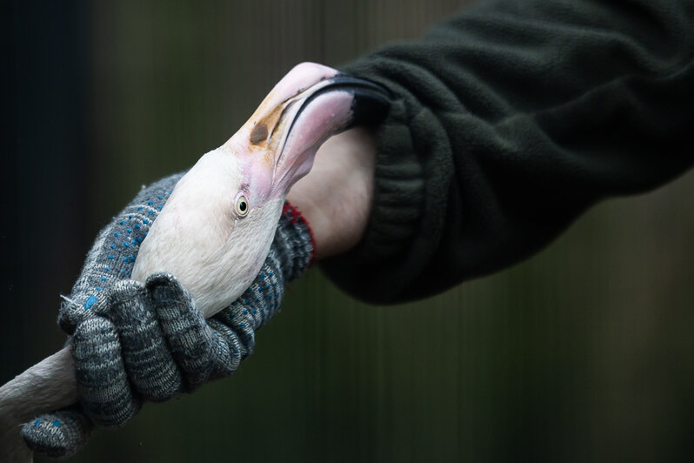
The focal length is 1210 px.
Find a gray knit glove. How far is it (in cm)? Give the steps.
Position in the image: (155, 325)
Edges: (22, 432), (298, 213)
Apparent size = √((298 - 22)² + (432 - 213)²) = 352 px
True size ≈ 19.5 cm
Depth = focal length × true size / apparent size = 1210 × 19.5 / 352 = 67.0 cm
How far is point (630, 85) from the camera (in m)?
0.876
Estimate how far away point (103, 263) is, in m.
0.708
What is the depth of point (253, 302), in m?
0.743
